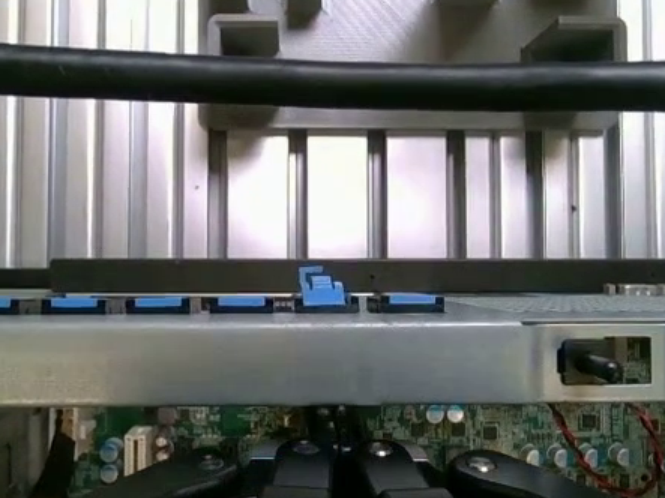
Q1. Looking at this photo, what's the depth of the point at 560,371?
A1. 12 cm

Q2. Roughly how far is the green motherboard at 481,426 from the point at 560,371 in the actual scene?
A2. 16 cm

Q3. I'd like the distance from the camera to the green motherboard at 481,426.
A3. 28 cm

